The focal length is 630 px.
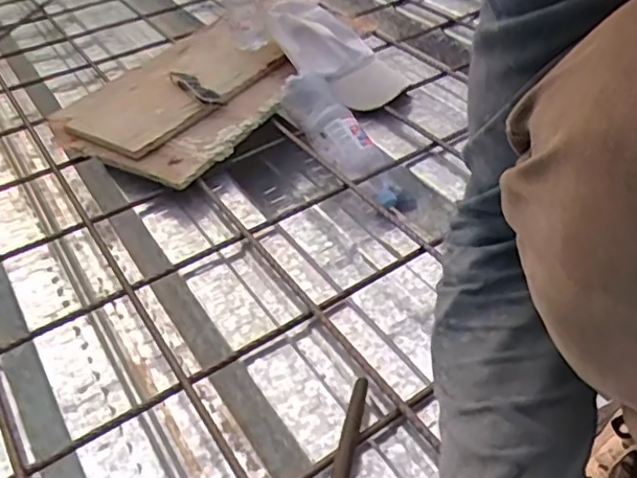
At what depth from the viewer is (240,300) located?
2.321 ft

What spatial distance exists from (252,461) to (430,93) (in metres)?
0.716

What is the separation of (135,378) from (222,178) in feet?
0.972

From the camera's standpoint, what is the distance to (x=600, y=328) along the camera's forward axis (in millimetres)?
172

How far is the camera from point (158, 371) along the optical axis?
2.350 feet

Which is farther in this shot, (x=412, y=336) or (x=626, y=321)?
(x=412, y=336)

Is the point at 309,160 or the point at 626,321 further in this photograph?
the point at 309,160

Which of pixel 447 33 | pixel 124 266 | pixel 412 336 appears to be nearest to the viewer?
pixel 412 336

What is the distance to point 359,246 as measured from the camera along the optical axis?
85.2 cm

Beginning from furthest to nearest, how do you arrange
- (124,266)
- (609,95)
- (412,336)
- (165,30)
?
1. (165,30)
2. (124,266)
3. (412,336)
4. (609,95)

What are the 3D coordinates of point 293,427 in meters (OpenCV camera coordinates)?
(-0.022, 0.171, 0.579)

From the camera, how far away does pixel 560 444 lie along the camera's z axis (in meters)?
0.322

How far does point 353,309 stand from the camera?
67.8cm

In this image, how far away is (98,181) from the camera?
0.953 meters

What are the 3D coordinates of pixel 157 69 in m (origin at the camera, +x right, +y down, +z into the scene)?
(-0.261, -0.277, 1.041)

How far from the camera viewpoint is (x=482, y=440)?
32.9 cm

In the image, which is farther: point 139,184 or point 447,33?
point 447,33

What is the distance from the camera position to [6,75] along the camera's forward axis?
1.443 meters

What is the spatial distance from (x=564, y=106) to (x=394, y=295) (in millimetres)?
596

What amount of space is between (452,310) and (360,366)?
0.268m

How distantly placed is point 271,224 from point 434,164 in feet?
0.800

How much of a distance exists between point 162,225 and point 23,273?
0.203 metres

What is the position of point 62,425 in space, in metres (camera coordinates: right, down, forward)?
(-0.254, 0.186, 0.657)
